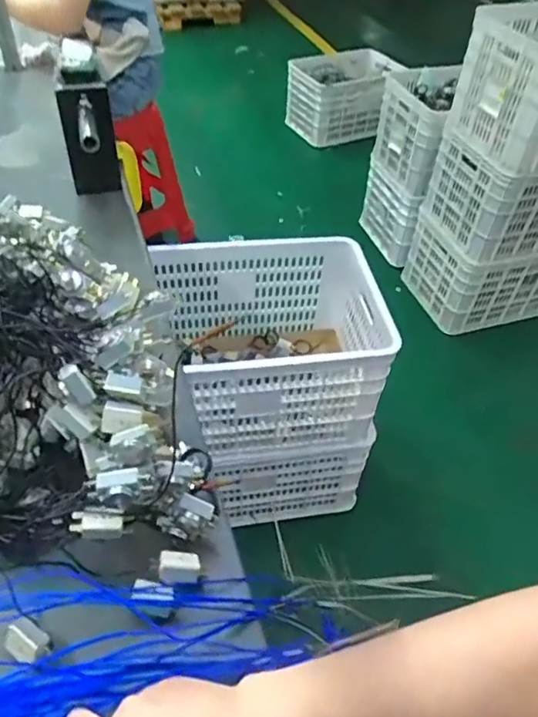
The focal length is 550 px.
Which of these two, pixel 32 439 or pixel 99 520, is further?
pixel 32 439

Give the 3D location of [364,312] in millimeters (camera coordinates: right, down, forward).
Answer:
(196, -94, 1135)

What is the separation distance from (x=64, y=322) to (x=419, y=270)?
1458 millimetres

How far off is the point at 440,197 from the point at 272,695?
1.56 meters

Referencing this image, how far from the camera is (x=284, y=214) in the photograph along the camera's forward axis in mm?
2276

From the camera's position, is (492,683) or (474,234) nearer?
(492,683)

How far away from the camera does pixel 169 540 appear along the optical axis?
1.918 feet

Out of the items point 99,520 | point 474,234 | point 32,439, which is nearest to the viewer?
point 99,520

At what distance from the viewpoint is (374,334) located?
1.09 meters

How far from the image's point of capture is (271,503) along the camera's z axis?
1308 millimetres

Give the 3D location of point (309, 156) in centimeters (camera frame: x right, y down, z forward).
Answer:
(18.6, -93.0, 253.6)

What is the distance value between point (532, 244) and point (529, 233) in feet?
0.15

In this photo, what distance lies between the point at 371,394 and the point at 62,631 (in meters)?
0.69

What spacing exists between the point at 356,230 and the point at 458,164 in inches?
26.08

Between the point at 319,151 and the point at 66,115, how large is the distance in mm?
1798

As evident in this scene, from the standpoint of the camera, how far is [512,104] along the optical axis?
1.38m

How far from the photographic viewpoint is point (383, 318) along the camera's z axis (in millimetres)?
1025

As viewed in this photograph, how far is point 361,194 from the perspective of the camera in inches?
84.97

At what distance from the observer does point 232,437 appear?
110.1cm

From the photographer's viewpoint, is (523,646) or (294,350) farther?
(294,350)

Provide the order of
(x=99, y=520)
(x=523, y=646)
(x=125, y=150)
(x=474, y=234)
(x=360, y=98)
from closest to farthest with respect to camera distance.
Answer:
1. (x=523, y=646)
2. (x=99, y=520)
3. (x=125, y=150)
4. (x=474, y=234)
5. (x=360, y=98)

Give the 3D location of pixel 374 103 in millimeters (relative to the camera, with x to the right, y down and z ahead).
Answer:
(470, -1138, 2464)

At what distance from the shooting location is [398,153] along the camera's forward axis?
73.02 inches
